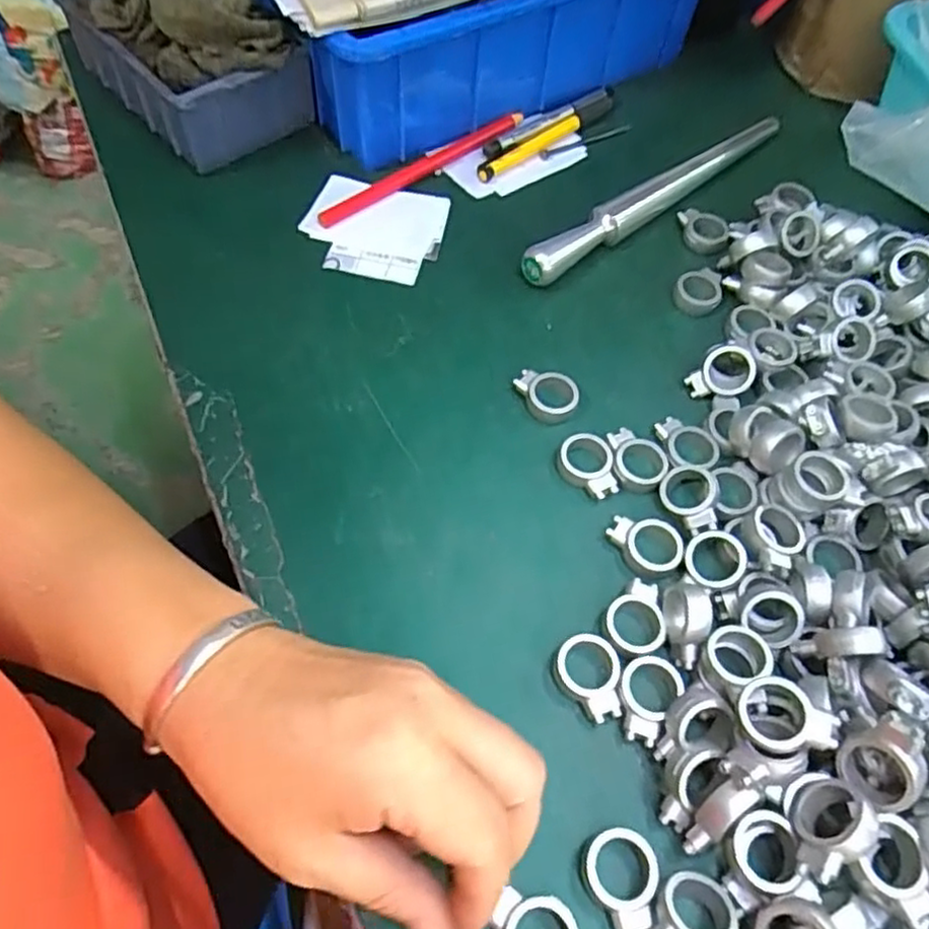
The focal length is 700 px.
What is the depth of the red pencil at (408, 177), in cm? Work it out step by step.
Edge pixels: (319, 222), (522, 115)
True size across the line of sight ≈ 14.3 cm
Size in pixels = √((522 − 319)² + (222 − 115)²) = 229 px
Distance from the camera = focal length × true size / size in pixels = 700 × 14.3 / 229 = 43.7 cm
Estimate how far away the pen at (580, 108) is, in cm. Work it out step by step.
Edge pixels: (484, 156), (612, 98)
True size across the line of sight ≈ 9.5 cm
Size in pixels = √((612 − 484)² + (156 − 98)²) = 141 px
Distance from the camera = focal length × true size / size in pixels = 700 × 9.5 / 141 = 47.2 cm
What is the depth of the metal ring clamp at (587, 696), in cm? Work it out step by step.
Edge pixels: (593, 633), (594, 724)
True size across the line of sight ≈ 3.7 cm
Size in pixels = √((594 − 593)² + (724 − 633)²) = 91 px
Distance from the camera = focal length × true size / size in pixels = 700 × 3.7 / 91 = 28.5 cm
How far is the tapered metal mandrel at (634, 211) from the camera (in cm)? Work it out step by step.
Edge pixels: (522, 276), (779, 122)
True size across the line of sight ≈ 18.5 cm
Size in pixels = √((779 − 522)² + (276 − 122)²) = 300 px
Distance from the camera = focal length × true size / size in pixels = 700 × 18.5 / 300 = 43.2 cm
